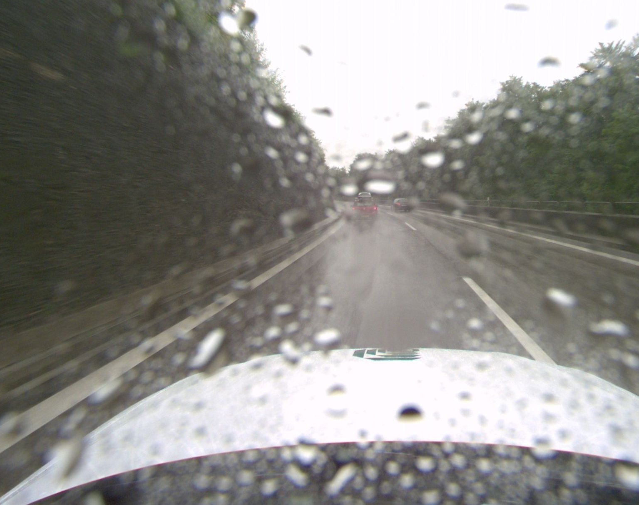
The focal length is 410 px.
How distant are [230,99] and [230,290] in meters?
8.81

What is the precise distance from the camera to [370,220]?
24709 millimetres

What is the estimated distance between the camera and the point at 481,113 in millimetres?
60227

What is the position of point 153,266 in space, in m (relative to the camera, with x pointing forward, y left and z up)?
(7.60, 2.76, -0.18)

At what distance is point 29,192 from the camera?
18.3 feet

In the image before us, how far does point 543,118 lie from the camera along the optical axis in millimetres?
38758

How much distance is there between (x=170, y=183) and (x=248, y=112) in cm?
814

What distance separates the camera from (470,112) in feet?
198

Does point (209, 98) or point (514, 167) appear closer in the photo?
point (209, 98)

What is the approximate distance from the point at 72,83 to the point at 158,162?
2060 mm

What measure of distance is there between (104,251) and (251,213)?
6625mm

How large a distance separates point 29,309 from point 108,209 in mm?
2012

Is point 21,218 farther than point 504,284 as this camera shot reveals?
No

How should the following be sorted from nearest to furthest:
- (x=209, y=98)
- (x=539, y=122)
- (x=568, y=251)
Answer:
(x=568, y=251), (x=209, y=98), (x=539, y=122)

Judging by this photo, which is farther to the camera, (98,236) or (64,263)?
(98,236)

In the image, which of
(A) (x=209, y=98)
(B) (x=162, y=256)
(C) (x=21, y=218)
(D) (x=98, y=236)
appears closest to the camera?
(C) (x=21, y=218)

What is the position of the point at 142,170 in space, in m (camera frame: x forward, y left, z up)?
(7.94, 3.18, 1.55)

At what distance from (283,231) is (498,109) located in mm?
42411

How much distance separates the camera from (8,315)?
500 centimetres

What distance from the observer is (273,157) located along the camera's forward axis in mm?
17656

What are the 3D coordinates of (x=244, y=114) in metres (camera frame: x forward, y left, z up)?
(14.87, 2.65, 5.02)

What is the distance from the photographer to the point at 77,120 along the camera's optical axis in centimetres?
653

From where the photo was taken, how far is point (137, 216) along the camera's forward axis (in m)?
7.45
